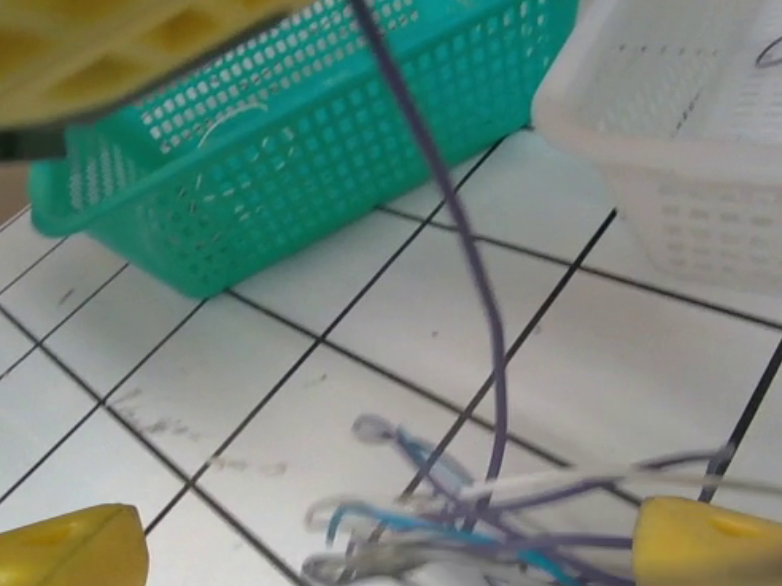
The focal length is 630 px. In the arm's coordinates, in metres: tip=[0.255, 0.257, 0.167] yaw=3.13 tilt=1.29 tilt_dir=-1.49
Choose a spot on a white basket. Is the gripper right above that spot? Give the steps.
White basket: at (744, 170)
Spot straight below the gripper: (388, 535)
Gap right in the picture: about 0.101 m
Gap up in the picture: about 0.122 m
Picture right, in the arm's axes = (cos(yaw), sin(yaw)) = (cos(3.13), sin(3.13)) = (-1.000, 0.012)
Picture up, in the arm's axes = (-sin(yaw), cos(yaw)) = (-0.012, -1.000)
Move = gap right * picture right + gap up * picture up = 0.101 * (-1.000, 0.012) + 0.122 * (-0.012, -1.000) = (-0.102, -0.121) m
Target = tip + move = (0.255, 0.257) + (-0.102, -0.121) = (0.153, 0.136) m
Length of the move = sqrt((-0.102)^2 + (-0.121)^2) = 0.158 m
Lined up (within 0.02 m)? 0.158 >= 0.02, so no
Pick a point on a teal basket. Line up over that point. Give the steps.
Teal basket: at (207, 181)
Spot straight below the gripper: (388, 535)
Gap right in the picture: about -0.115 m
Gap up in the picture: about 0.240 m
Picture right, in the arm's axes = (cos(yaw), sin(yaw)) = (cos(3.13), sin(3.13)) = (-1.000, 0.012)
Picture up, in the arm's axes = (-sin(yaw), cos(yaw)) = (-0.012, -1.000)
Move = gap right * picture right + gap up * picture up = -0.115 * (-1.000, 0.012) + 0.240 * (-0.012, -1.000) = (0.112, -0.241) m
Target = tip + move = (0.255, 0.257) + (0.112, -0.241) = (0.367, 0.016) m
Length of the move = sqrt(0.112^2 + (-0.241)^2) = 0.266 m
Lined up before moving (within 0.02 m)? 0.266 >= 0.02, so no
